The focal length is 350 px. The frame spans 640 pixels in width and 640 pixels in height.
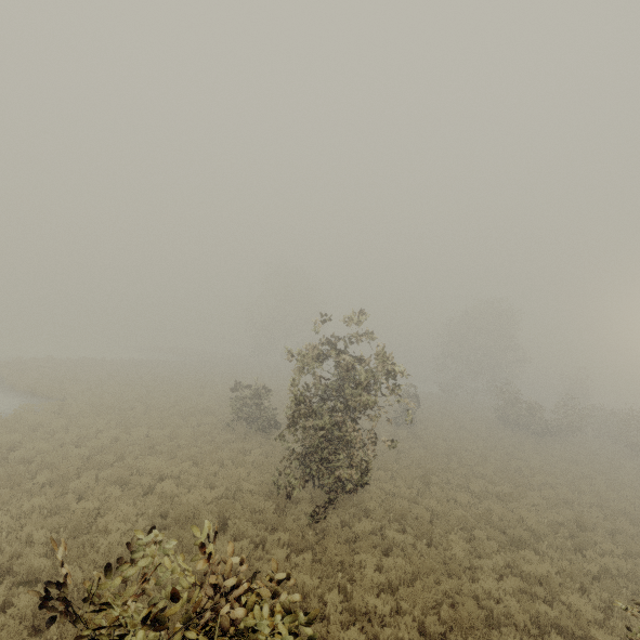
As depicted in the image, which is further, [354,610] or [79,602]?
[354,610]

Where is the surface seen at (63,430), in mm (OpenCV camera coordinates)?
(-11533, 5000, 16115)

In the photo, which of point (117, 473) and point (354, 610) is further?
point (117, 473)

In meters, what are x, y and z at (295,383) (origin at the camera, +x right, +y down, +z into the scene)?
(-0.75, 1.98, 10.75)

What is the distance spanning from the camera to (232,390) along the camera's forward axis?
19.7m

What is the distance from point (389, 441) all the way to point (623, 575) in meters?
8.44

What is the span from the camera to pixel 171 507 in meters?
11.1

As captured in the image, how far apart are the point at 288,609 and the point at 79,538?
27.3 feet

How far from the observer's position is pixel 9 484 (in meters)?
11.0

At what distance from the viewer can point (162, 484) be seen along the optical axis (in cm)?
1174

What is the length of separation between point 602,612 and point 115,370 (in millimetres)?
34408

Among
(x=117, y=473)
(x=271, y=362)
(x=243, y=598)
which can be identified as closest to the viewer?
(x=243, y=598)

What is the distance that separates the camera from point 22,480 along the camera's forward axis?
11.1m

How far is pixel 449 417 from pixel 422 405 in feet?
24.0

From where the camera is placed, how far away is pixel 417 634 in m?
7.35

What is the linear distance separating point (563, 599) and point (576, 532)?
598cm

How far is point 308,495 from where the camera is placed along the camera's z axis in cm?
1275

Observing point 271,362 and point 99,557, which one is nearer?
point 99,557

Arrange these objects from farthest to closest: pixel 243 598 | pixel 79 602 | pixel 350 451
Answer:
1. pixel 350 451
2. pixel 79 602
3. pixel 243 598
